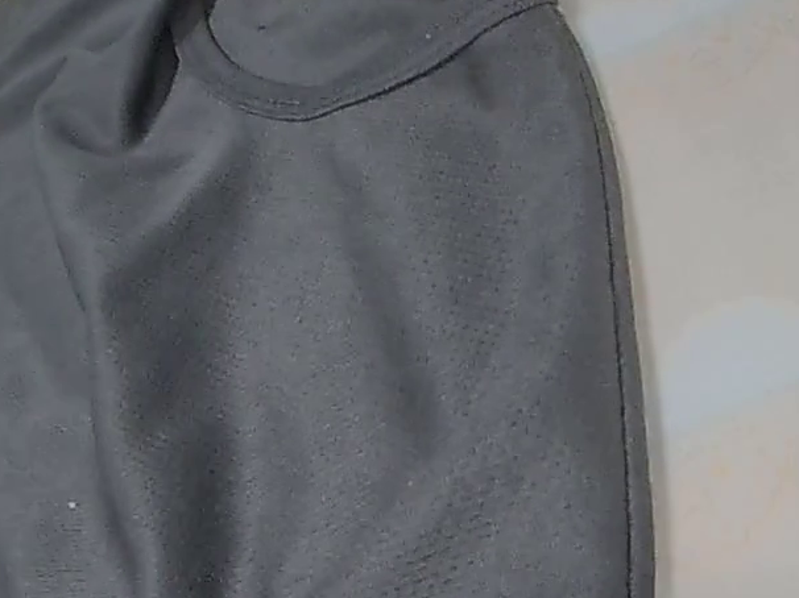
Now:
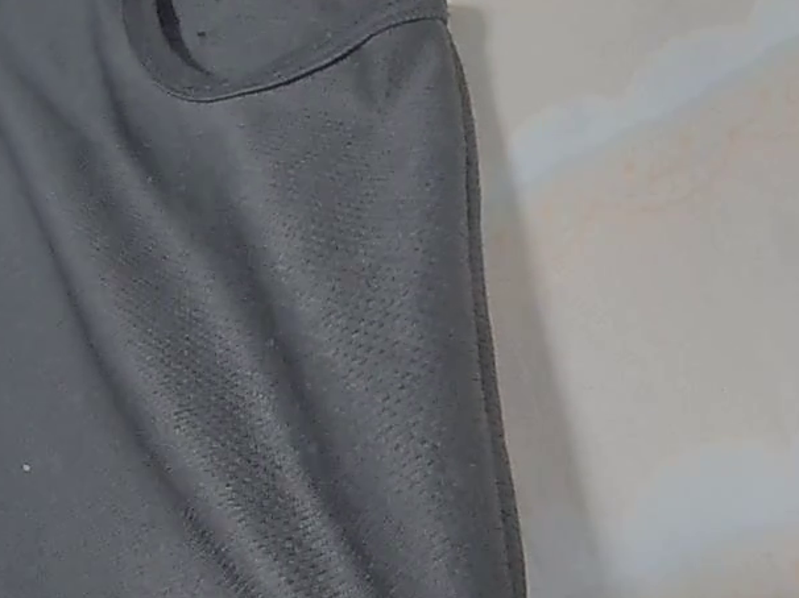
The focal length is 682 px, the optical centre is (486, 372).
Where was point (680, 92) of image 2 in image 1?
out of view
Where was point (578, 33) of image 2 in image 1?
out of view
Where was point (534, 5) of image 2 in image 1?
out of view
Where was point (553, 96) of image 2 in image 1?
out of view
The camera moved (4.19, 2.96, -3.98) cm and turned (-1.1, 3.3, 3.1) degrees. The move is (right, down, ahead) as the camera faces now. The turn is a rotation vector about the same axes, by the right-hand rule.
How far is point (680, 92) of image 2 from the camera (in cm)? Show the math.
In image 1: out of view, so can't triangulate
Estimated depth ~ 12.3 cm
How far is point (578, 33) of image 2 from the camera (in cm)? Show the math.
In image 1: out of view, so can't triangulate
Estimated depth ~ 13.7 cm
